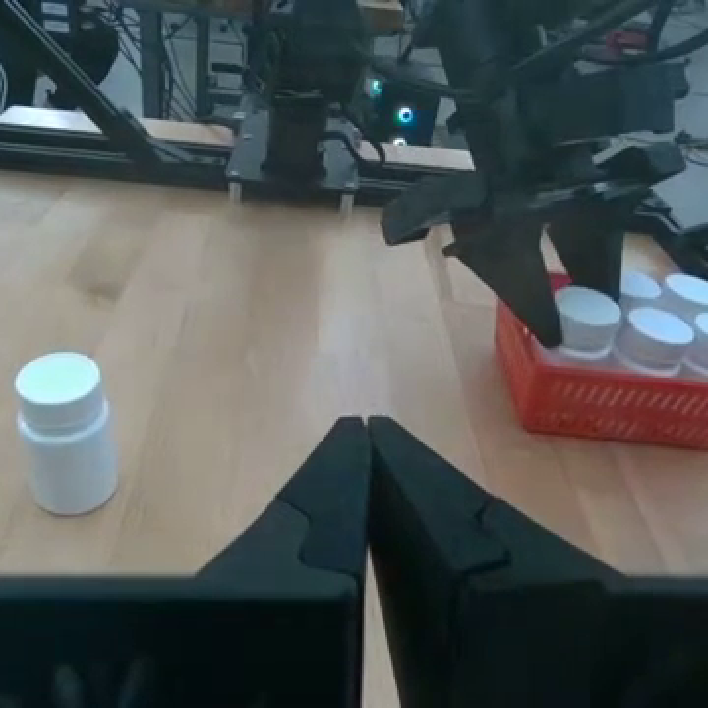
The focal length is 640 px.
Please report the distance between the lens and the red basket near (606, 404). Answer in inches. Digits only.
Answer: 14.2
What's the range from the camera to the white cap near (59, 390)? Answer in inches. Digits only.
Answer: 10.8
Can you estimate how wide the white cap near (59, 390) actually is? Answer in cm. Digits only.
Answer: 3.4
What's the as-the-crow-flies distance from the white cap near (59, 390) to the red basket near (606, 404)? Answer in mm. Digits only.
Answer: 289
